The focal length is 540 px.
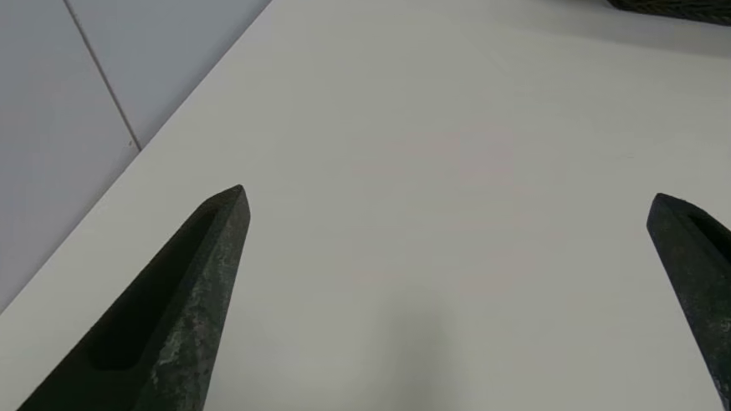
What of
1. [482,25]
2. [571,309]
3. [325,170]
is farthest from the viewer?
[482,25]

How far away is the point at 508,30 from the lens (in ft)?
1.336

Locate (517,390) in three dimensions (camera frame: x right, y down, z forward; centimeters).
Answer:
(6.4, 7.7, 21.9)

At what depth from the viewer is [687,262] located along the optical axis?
10.0cm

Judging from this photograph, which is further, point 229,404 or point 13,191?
point 13,191

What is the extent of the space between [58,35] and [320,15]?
213 millimetres

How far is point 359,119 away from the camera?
345mm

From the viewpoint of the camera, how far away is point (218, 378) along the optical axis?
0.233m

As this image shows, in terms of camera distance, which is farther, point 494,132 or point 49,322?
point 494,132

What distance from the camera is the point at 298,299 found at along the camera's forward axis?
0.257 metres

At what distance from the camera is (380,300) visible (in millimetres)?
254

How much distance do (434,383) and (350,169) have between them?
138 mm

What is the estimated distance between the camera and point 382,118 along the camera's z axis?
1.129 feet

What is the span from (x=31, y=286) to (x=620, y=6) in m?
0.441

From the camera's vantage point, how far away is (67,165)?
287mm

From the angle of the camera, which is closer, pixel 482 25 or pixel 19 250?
pixel 19 250

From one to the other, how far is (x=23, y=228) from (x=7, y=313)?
0.040 m

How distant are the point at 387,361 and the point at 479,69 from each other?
0.744 ft

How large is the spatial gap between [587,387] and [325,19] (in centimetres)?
33.2

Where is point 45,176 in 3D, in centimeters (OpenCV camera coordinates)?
(-15.5, -1.4, 27.4)

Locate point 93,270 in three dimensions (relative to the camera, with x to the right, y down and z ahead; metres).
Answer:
(-0.134, 0.032, 0.276)

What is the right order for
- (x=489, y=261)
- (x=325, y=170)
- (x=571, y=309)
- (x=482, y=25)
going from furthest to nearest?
1. (x=482, y=25)
2. (x=325, y=170)
3. (x=489, y=261)
4. (x=571, y=309)

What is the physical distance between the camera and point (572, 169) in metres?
0.304
